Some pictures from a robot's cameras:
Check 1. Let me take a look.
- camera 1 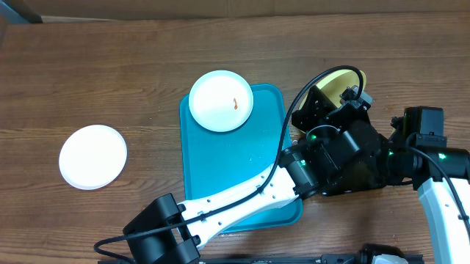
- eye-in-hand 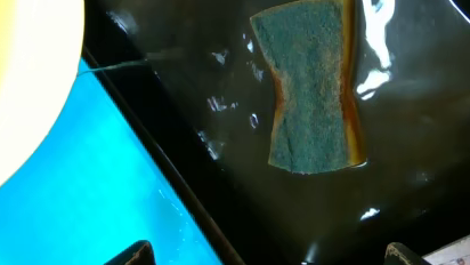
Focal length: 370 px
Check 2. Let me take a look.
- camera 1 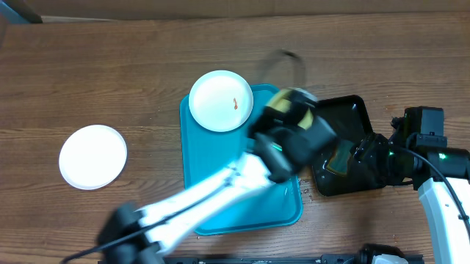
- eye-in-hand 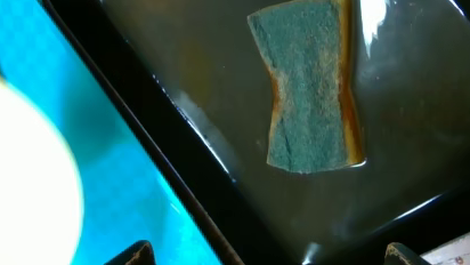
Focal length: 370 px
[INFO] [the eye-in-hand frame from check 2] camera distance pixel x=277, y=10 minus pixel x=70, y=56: -111 millimetres
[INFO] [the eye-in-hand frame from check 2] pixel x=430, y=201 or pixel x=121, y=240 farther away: pixel x=121, y=240
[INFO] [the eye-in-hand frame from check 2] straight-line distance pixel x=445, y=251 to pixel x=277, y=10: 171 millimetres
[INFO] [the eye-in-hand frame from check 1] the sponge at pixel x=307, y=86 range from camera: 197 millimetres
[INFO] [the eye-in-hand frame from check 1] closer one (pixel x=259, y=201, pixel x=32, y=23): pixel x=32, y=23
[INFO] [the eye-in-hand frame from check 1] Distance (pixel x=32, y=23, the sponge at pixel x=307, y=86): 127 millimetres
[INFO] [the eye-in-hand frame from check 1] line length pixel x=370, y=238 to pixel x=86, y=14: 237 millimetres
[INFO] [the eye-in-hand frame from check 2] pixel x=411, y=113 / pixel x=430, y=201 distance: 53 millimetres
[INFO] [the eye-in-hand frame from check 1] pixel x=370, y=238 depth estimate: 225 millimetres
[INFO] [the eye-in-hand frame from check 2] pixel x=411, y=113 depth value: 197 millimetres
